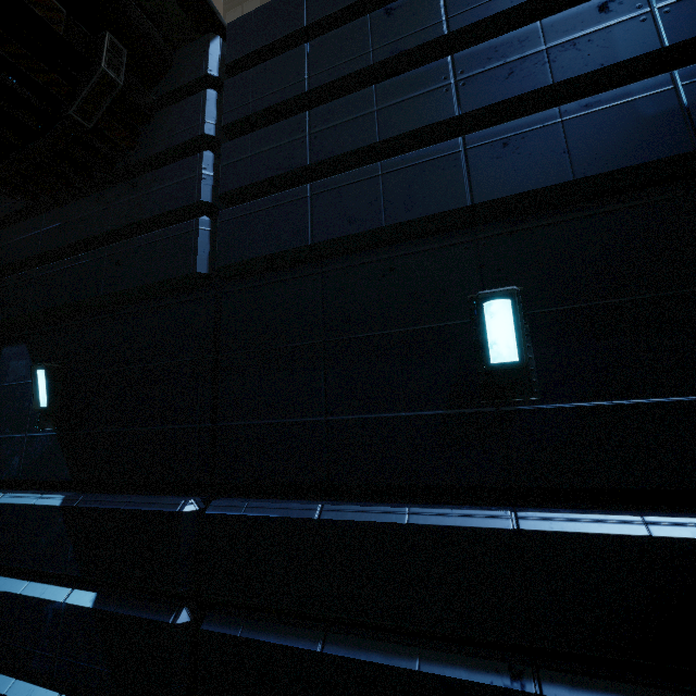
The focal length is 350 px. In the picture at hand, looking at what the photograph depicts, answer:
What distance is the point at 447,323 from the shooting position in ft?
9.93

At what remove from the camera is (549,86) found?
290 centimetres

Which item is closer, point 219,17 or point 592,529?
point 592,529

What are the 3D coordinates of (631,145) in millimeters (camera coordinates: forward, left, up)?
(2586, -2105, 1507)

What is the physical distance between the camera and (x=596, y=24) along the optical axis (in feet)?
9.37

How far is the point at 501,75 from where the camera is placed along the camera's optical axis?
3066 mm

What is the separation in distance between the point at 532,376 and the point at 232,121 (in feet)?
14.3

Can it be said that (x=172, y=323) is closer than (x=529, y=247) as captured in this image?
No

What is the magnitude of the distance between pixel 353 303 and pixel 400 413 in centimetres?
114

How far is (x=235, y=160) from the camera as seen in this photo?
4051 mm

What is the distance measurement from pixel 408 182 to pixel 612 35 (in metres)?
1.90

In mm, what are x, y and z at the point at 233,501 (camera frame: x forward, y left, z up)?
(3289, 1084, -1454)

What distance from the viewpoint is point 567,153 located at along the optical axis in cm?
274

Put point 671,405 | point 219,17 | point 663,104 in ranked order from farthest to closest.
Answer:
1. point 219,17
2. point 663,104
3. point 671,405

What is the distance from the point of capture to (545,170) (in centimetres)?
277

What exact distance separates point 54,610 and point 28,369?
320 centimetres

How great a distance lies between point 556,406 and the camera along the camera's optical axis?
2.62 meters

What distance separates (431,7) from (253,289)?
3.36 m

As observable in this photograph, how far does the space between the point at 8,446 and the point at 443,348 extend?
19.8 feet

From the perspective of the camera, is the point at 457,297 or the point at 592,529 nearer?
the point at 592,529

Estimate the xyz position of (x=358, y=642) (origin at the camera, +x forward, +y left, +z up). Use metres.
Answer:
(2.65, -0.08, -2.24)

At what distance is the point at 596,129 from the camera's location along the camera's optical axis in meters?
2.70

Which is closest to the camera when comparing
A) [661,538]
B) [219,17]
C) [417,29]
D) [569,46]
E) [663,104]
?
[661,538]
